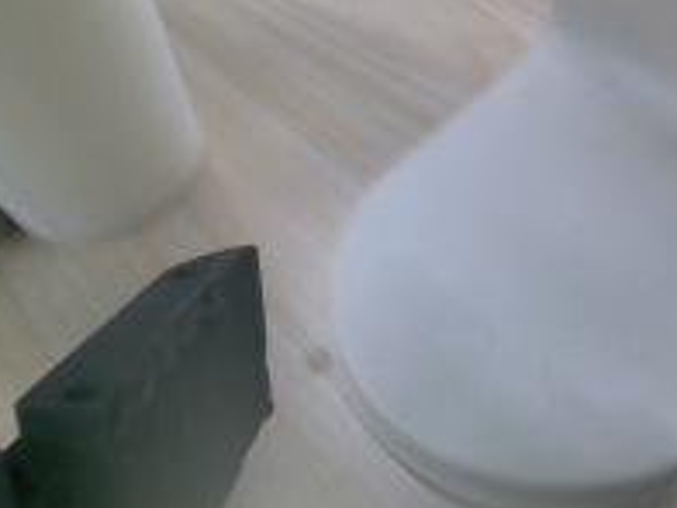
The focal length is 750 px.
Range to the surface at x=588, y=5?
roughly 19.2 cm
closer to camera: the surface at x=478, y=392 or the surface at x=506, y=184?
the surface at x=478, y=392
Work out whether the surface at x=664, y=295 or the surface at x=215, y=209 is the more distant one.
the surface at x=215, y=209
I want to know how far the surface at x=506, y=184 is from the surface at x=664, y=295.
roughly 4.9 cm
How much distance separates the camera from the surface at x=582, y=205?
roughly 17.3 cm
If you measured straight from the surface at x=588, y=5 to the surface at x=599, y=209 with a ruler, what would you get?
roughly 6.0 cm
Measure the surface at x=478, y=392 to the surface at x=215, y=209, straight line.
roughly 9.2 cm
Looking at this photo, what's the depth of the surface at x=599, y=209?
roughly 17.2 cm
